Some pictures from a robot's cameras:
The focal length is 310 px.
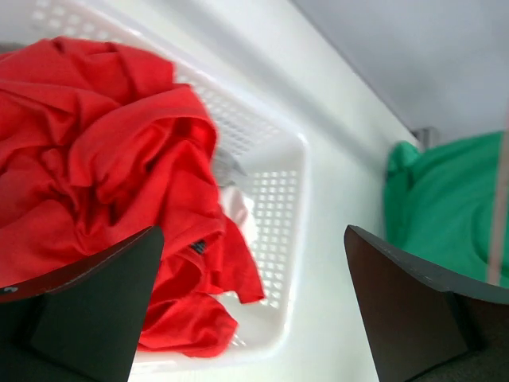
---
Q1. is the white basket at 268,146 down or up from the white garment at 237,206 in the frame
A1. up

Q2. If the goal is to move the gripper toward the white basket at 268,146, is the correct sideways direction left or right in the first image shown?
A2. right

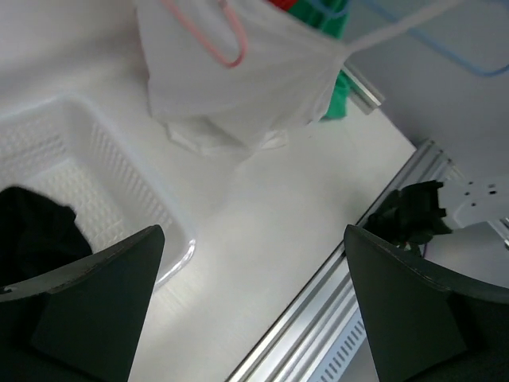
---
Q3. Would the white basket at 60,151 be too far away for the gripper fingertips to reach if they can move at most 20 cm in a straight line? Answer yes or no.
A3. Yes.

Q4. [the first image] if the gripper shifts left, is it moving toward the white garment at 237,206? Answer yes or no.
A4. Yes.

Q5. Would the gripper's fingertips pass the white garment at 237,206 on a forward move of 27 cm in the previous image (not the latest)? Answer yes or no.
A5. Yes.

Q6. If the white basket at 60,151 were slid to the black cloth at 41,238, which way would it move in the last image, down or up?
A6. down

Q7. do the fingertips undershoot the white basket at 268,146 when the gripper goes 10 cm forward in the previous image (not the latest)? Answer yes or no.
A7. Yes.

